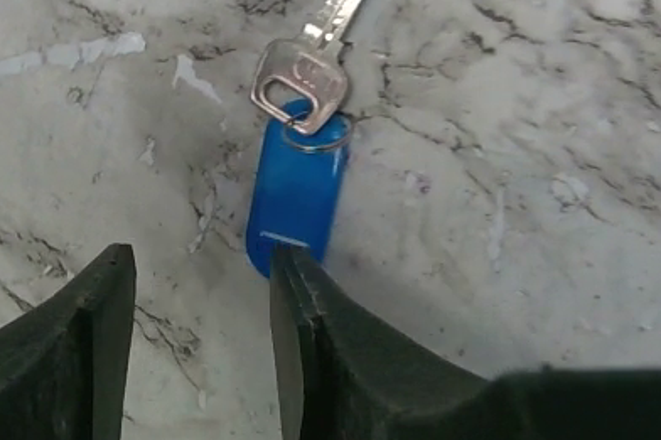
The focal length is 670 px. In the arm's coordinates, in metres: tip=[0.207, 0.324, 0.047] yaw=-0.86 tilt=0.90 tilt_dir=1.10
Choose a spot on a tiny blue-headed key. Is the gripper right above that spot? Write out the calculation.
Tiny blue-headed key: at (302, 167)
Where the gripper would land: (254, 236)
Error right in the image ≈ 0.014 m
Error up in the image ≈ 0.017 m
Image right, in the arm's axes = (cos(yaw), sin(yaw)) = (cos(-0.86), sin(-0.86)) = (0.652, -0.758)
Image up, in the arm's axes = (-sin(yaw), cos(yaw)) = (0.758, 0.652)
Move = error right * image right + error up * image up = 0.014 * (0.652, -0.758) + 0.017 * (0.758, 0.652) = (0.022, 0.000) m
Goal = tip + move = (0.207, 0.324) + (0.022, 0.000) = (0.229, 0.324) m
Distance to move = sqrt(0.022^2 + 0.000^2) = 0.022 m
Lined up (within 0.02 m)? 0.022 >= 0.02, so no
